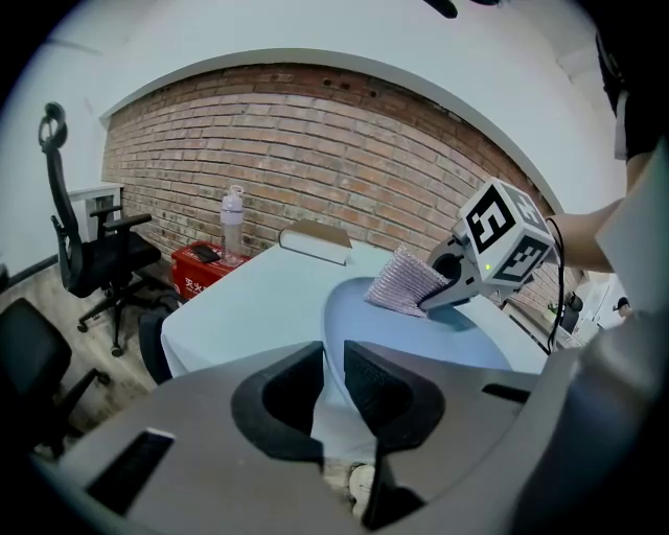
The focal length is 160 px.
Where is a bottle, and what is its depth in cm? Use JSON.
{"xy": [231, 207], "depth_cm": 49.0}
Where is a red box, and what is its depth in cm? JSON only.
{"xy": [191, 276], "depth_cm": 54.4}
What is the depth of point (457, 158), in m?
0.527
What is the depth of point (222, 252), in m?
0.579
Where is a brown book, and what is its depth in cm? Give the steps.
Pixel: (326, 242)
Edges: (282, 229), (350, 249)
Apparent size = sqrt((350 - 282)^2 + (249 - 229)^2) = 71 px
Actual size: about 15.8 cm
Depth = focal length * actual size / apparent size = 160 * 15.8 / 71 = 35.6 cm
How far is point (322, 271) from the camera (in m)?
0.306
